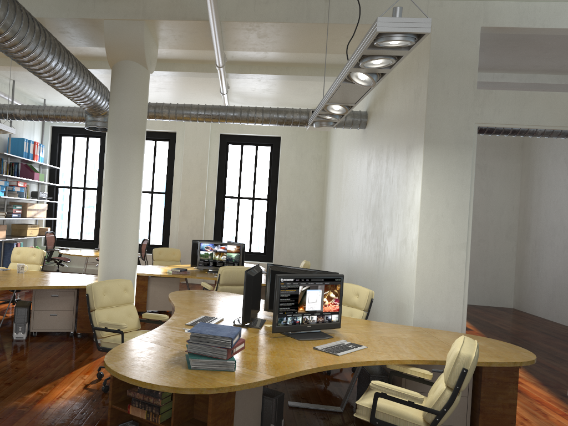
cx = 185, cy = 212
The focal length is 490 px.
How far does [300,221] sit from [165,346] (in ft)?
31.1

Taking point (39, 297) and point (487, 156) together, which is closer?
point (39, 297)

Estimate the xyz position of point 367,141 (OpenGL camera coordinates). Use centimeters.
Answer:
(310, 122, -839)

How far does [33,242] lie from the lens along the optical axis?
1330 centimetres

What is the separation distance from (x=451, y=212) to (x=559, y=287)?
6.87 meters

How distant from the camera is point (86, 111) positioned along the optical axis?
8214 millimetres

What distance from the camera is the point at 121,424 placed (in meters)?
3.52

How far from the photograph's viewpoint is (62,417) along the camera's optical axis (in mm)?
4099

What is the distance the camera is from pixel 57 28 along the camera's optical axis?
659 centimetres

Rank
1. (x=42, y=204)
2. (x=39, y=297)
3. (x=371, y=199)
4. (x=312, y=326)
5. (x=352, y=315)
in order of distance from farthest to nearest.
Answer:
(x=42, y=204) → (x=371, y=199) → (x=39, y=297) → (x=352, y=315) → (x=312, y=326)

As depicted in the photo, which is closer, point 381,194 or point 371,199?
point 381,194

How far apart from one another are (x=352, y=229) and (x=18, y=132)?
808 cm

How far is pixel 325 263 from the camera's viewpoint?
11.7m

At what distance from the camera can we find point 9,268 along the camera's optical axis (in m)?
8.37

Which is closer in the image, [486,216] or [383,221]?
[383,221]

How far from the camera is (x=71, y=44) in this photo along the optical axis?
7202mm

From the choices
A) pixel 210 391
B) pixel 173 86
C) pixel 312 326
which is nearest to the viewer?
pixel 210 391

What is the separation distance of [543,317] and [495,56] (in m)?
6.61

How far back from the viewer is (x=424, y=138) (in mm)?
5726

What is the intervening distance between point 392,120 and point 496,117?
1512mm

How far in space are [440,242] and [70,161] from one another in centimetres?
1539

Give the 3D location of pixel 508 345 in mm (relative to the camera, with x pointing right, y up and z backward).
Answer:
(2980, -1227, -4543)

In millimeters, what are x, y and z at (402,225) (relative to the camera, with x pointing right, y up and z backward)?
(2771, -160, -6290)
